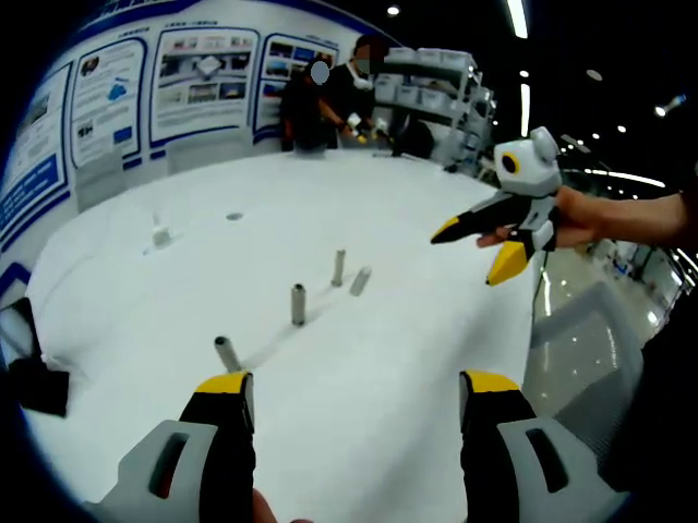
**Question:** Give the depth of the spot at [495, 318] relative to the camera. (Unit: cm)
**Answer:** 31.8 cm

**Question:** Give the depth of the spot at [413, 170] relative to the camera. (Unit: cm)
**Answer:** 112.0 cm

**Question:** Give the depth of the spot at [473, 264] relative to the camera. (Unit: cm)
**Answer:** 44.3 cm

